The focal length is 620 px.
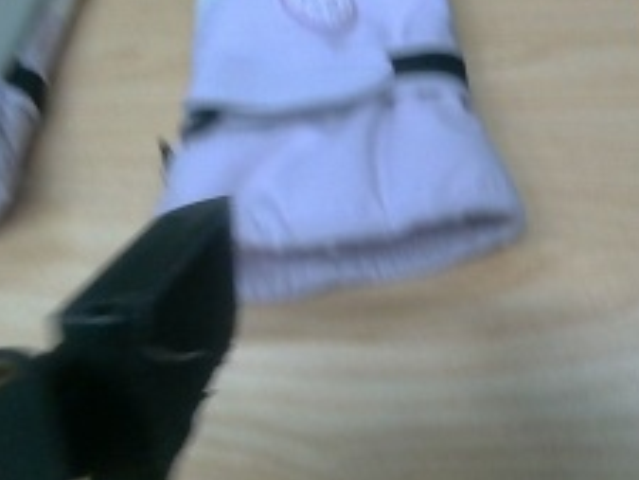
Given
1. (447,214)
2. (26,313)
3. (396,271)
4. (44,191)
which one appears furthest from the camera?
(44,191)

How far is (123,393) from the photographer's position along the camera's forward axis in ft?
0.233

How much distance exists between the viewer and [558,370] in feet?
0.554

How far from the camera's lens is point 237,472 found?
174mm

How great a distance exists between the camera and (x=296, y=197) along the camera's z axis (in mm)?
186

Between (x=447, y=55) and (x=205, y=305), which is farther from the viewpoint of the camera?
(x=447, y=55)

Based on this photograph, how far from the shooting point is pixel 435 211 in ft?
0.565

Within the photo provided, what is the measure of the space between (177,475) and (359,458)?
5.1 cm

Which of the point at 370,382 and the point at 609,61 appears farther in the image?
the point at 609,61

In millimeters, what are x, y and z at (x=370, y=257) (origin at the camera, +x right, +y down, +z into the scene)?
(16, 5, 188)

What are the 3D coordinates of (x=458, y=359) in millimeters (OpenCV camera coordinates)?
(41, 35, 177)

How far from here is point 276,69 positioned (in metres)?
0.210

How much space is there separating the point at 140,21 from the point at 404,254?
0.197 metres

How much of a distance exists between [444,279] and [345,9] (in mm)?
112

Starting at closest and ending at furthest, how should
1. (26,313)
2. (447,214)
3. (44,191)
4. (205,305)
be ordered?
(205,305)
(447,214)
(26,313)
(44,191)

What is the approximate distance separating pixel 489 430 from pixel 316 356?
0.055 m

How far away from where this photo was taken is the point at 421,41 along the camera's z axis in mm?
212

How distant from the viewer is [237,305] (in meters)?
0.102

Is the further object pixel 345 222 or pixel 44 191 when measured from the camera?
pixel 44 191

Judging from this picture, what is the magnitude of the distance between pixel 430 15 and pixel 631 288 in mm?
121

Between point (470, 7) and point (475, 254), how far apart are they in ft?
0.426

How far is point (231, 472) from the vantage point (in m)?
0.175

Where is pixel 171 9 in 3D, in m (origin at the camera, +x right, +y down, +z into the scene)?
(-0.071, -0.113, 0.307)
